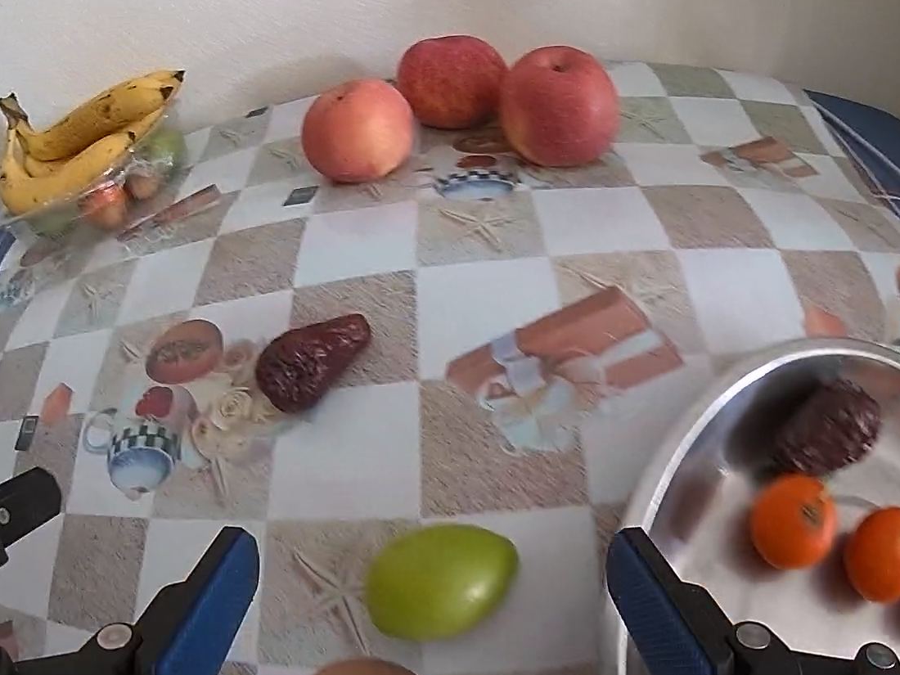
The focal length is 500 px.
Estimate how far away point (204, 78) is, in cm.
36.6
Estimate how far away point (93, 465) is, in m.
0.231
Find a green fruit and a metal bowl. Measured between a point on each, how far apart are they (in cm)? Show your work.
Green fruit: pixel (438, 580), depth ≈ 15.2 cm
Metal bowl: pixel (692, 499), depth ≈ 17.0 cm
Offset across the image ≈ 9.9 cm
Depth offset = 17.0 - 15.2 = 1.8 cm
Straight-line distance = sqrt(offset across the image^2 + depth offset^2) = sqrt(9.9^2 + 1.8^2) = 10.1 cm
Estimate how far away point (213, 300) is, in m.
0.269
